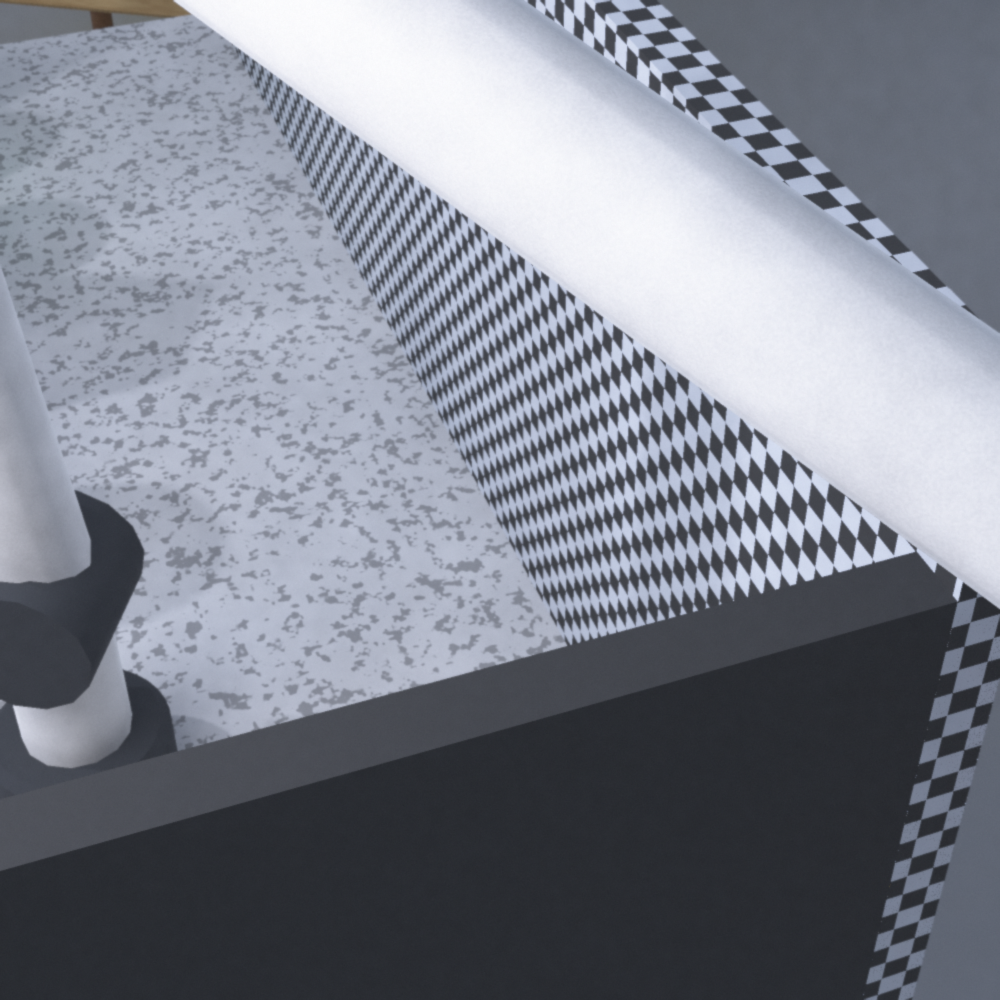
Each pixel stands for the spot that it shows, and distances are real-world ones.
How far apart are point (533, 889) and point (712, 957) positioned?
0.082m

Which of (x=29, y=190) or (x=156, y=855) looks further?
(x=29, y=190)

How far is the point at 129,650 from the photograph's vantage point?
0.773m

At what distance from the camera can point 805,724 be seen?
1.458 ft

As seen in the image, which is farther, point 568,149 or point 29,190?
point 29,190

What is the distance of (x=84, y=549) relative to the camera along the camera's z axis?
0.626m

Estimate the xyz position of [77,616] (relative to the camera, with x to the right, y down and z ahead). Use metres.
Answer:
(-0.151, 0.042, 0.616)

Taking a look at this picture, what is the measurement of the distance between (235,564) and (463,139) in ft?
1.619

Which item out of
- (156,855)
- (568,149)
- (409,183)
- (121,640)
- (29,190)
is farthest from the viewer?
(29,190)

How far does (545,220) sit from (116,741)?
1.316 ft

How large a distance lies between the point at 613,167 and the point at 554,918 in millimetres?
214

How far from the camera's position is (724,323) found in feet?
1.100

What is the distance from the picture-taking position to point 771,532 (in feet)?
1.751

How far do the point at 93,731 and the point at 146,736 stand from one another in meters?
0.027

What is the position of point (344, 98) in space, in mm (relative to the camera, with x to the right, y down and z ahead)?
(-32, -84, 360)

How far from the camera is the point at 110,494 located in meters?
0.854

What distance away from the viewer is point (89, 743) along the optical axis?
67.1cm

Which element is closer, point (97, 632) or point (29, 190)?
point (97, 632)

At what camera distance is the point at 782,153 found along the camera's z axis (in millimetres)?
495

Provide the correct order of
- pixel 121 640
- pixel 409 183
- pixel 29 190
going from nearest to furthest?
pixel 121 640 → pixel 409 183 → pixel 29 190

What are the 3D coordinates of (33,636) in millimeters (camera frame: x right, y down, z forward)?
(-166, 49, 614)

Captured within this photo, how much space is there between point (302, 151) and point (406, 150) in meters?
0.741

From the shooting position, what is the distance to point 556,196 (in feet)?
1.124
